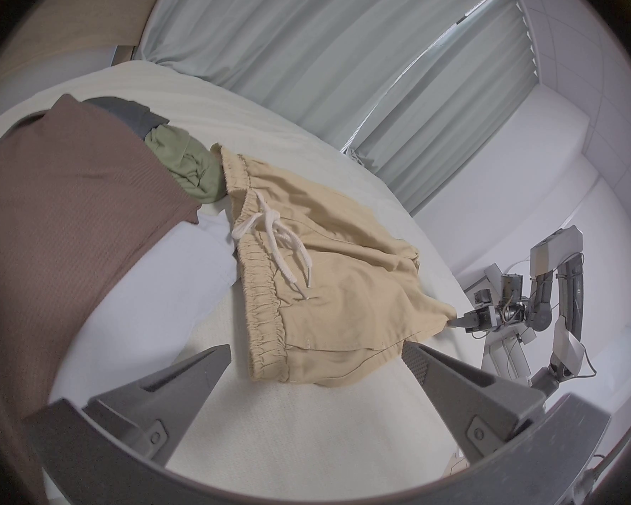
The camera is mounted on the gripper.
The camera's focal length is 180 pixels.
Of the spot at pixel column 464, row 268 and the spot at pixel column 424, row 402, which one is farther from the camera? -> spot at pixel column 464, row 268
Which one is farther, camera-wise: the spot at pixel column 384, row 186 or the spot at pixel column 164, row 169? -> spot at pixel column 384, row 186
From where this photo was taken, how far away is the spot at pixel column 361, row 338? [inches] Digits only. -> 7.5
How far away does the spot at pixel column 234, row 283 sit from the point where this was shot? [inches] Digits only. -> 6.2
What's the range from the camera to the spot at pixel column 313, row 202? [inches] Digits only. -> 9.5
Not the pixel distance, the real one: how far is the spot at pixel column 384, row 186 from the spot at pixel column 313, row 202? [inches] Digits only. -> 56.4
